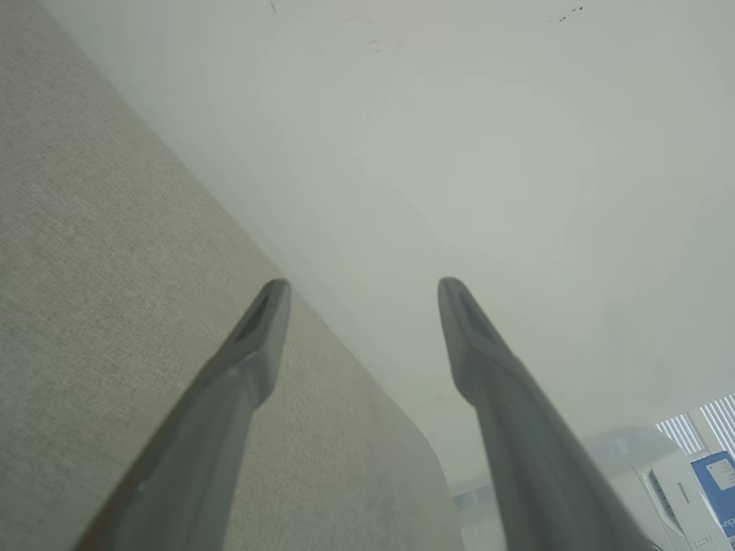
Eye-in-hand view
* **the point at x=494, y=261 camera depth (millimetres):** 725
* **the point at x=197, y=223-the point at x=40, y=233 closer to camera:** point at x=40, y=233
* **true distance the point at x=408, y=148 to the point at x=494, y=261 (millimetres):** 287
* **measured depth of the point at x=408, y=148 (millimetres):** 588
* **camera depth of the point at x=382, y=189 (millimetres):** 620
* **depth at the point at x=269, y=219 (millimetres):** 628
